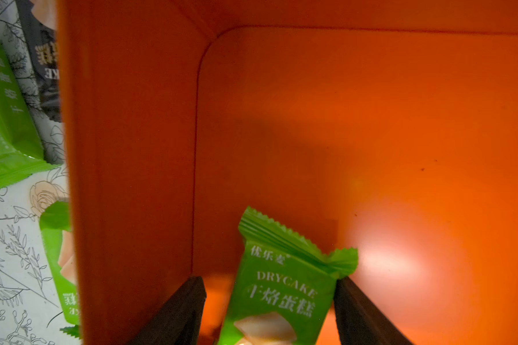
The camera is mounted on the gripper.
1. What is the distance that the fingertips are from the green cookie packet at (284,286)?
Something like 18 millimeters.
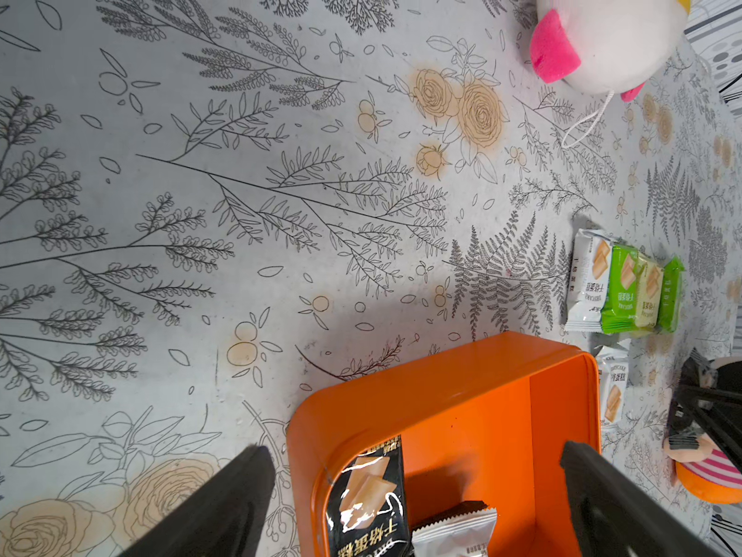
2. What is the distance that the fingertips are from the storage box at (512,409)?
Something like 174 millimeters.
